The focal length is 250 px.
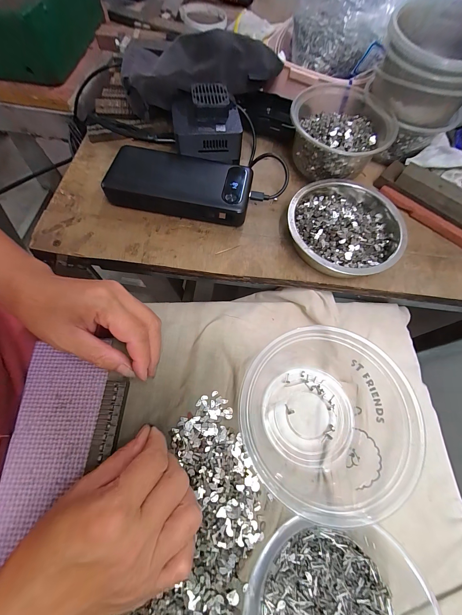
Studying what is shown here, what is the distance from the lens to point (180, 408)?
229 mm

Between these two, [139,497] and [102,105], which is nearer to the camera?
[139,497]

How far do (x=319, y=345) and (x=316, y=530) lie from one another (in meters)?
0.152

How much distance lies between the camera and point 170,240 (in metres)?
0.275

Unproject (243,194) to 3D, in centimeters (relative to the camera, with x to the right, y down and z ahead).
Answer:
(1.3, -12.1, 27.1)

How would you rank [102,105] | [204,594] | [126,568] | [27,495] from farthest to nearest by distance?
[102,105] → [27,495] → [204,594] → [126,568]

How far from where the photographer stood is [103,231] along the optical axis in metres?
0.277

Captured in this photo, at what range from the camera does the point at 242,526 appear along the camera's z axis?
0.633 feet

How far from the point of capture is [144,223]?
283 millimetres

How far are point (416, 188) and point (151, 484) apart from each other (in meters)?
0.394

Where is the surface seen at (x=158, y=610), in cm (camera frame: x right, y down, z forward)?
(-5.0, 20.8, 16.8)

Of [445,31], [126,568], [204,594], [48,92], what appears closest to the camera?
[126,568]

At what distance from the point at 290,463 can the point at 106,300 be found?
207 mm

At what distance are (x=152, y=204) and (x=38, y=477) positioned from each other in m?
0.273

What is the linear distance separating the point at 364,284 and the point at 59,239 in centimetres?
32.9

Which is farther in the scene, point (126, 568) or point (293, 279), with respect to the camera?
point (293, 279)

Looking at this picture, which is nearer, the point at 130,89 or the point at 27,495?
the point at 27,495

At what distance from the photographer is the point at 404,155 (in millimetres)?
311

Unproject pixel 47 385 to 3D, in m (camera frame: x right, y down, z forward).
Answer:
(-0.172, 0.073, 0.236)

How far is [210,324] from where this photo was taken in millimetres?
267

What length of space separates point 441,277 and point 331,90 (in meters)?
0.252

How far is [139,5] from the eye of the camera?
702 millimetres

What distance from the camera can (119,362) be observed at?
20.8 centimetres
